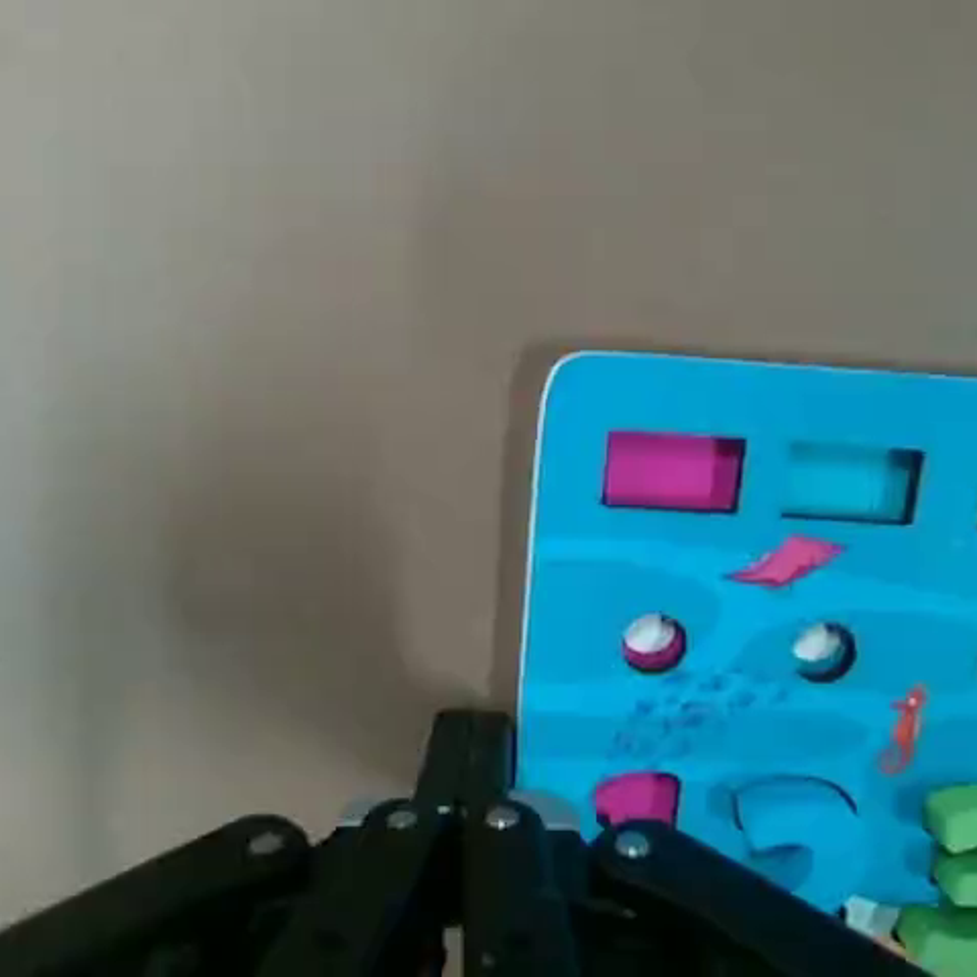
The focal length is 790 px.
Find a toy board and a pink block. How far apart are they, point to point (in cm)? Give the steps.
Toy board: pixel (843, 609), depth ≈ 14.5 cm
Pink block: pixel (652, 469), depth ≈ 14.0 cm
Difference in the image plane ≈ 4.4 cm
Depth difference = 14.5 − 14.0 = 0.5 cm
Total distance = √(difference in the image plane² + depth difference²) = √(4.4² + 0.5²) = 4.4 cm
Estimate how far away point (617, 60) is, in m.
0.131
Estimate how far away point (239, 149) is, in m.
0.133
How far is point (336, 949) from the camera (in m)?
0.077
